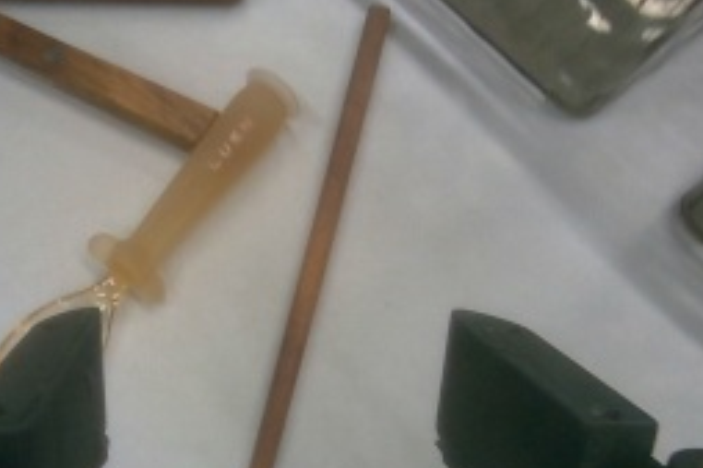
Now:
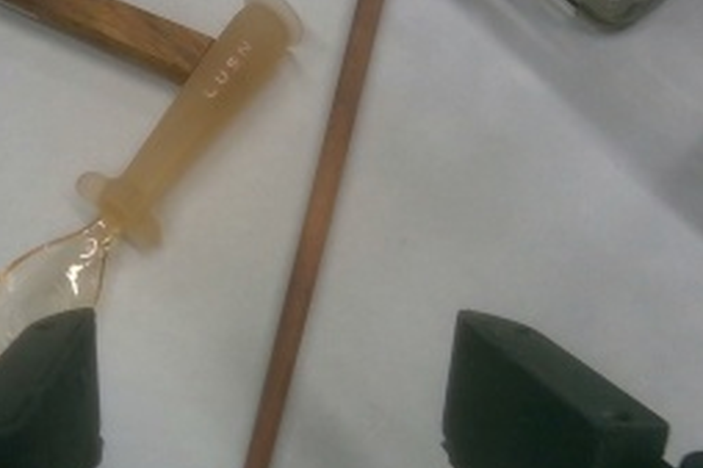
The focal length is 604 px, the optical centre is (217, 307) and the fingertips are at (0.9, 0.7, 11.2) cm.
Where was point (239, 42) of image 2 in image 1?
[241, 118]
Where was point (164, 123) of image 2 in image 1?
[171, 188]
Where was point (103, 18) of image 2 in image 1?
[116, 88]
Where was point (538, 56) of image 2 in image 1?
[512, 137]
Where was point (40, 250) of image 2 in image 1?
[53, 305]
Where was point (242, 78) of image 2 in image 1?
[243, 150]
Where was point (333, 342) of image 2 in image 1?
[323, 396]
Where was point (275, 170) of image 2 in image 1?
[271, 234]
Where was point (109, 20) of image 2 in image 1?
[121, 91]
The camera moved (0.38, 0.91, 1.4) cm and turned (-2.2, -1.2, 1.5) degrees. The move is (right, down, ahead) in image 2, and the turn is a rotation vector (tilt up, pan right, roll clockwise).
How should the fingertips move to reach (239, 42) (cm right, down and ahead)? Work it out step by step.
Same point in image 1: (241, 118)
Lens distortion: small
Corrected for the turn = (241, 118) rotated by (2.2, 1.2, -1.5) degrees = (249, 91)
Shift in y = 91 - 42 = 49 px
Pixels from centre = 91 - 307 = -216 px
Depth = (focal length * move down - pixels from centre * move ahead) / shift = (604 * 0.91 - (-216) * 1.4) / 49 = (549.64 - (-302.4)) / 49 = 852.04 / 49 = 17.4 cm
Right of the camera = (x - centre x) * depth / focal length = (239 - 217) * 17.4 / 604 = 0.6 cm
Down from the camera = (y - centre y) * depth / focal length = (42 - 307) * 17.4 / 604 = -7.6 cm
From the fingertips = (right, down, depth) - fingertips = (0.6, -7.6, 17.4) - (0.9, 0.7, 11.2) = (-0.3, -8.3, 6.2) cm
Between the fingers? no
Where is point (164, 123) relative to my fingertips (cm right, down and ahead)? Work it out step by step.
Same point in image 1: (171, 188)
Lens distortion: small
Corrected for the turn = (171, 188) rotated by (2.2, 1.2, -1.5) degrees = (180, 165)
Shift in y = 165 - 123 = 42 px
Pixels from centre = 165 - 307 = -142 px
Depth = (focal length * move down - pixels from centre * move ahead) / shift = (604 * 0.91 - (-142) * 1.4) / 42 = (549.64 - (-198.8)) / 42 = 748.44 / 42 = 17.8 cm
Right of the camera = (x - centre x) * depth / focal length = (164 - 217) * 17.8 / 604 = -1.6 cm
Down from the camera = (y - centre y) * depth / focal length = (123 - 307) * 17.8 / 604 = -5.4 cm
From the fingertips = (right, down, depth) - fingertips = (-1.6, -5.4, 17.8) - (0.9, 0.7, 11.2) = (-2.5, -6.1, 6.6) cm
Between the fingers? no
